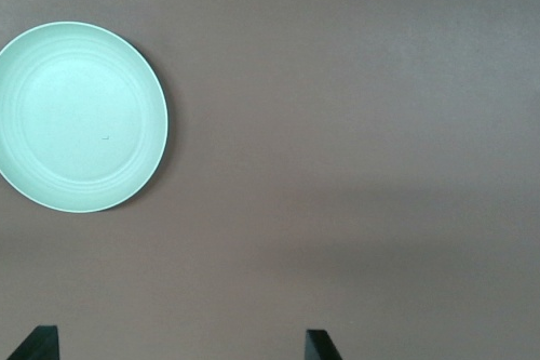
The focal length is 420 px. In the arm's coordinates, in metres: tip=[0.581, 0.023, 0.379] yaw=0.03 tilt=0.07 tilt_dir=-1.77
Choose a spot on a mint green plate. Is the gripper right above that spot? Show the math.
Mint green plate: at (75, 111)
Going straight down, the gripper lands at: (206, 178)
Gap right in the picture ≈ -0.159 m
Gap up in the picture ≈ 0.086 m
Picture right, in the arm's axes = (cos(yaw), sin(yaw)) = (cos(0.03), sin(0.03)) = (1.000, 0.030)
Picture up, in the arm's axes = (-sin(yaw), cos(yaw)) = (-0.030, 1.000)
Move = gap right × picture right + gap up × picture up = -0.159 × (1.000, 0.030) + 0.086 × (-0.030, 1.000) = (-0.162, 0.081) m
Goal = tip + move = (0.581, 0.023) + (-0.162, 0.081) = (0.419, 0.104) m
Length of the move = √((-0.162)² + 0.081²) = 0.181 m
Lined up (within 0.02 m)? 0.181 ≥ 0.02, so no
